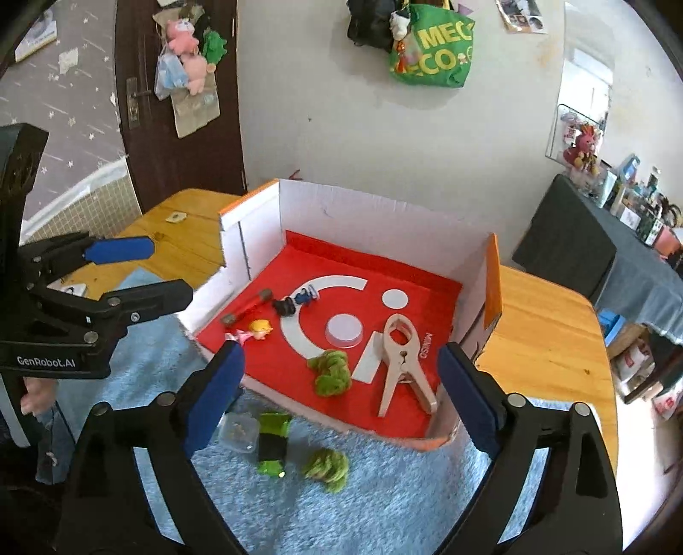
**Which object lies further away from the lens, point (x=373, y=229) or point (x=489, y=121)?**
Point (x=489, y=121) is further away.

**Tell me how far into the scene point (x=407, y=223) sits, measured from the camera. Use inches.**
Around 11.1 inches.

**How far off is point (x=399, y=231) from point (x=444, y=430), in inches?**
Looks like 8.4 inches.

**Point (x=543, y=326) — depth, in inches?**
Somewhere near 11.0 inches.

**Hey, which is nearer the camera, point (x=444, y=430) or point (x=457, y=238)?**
Point (x=444, y=430), it seems.

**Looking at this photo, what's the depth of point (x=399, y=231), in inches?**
Estimated at 11.6 inches.

